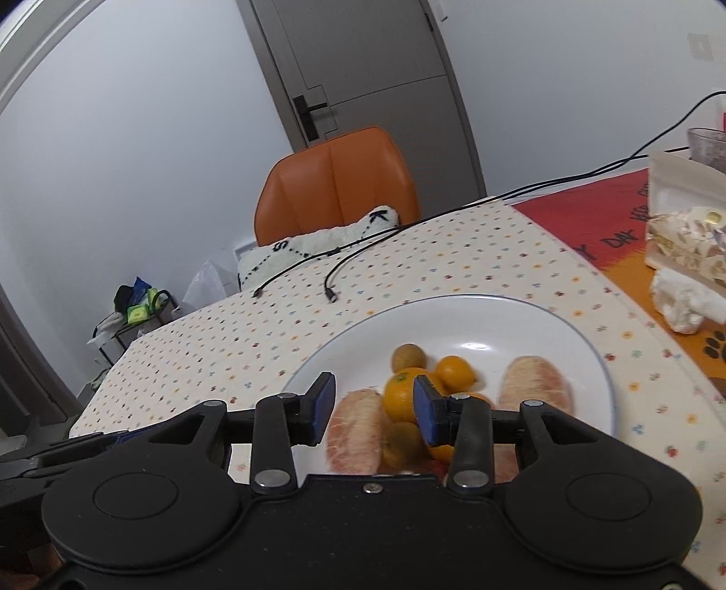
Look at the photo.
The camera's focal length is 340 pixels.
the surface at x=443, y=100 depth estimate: 148.1 cm.
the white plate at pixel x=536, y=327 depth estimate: 20.7 cm.
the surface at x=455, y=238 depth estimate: 43.2 cm.
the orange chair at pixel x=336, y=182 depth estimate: 88.9 cm.
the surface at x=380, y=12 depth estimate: 122.2 cm.
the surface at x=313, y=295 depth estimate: 43.4 cm.
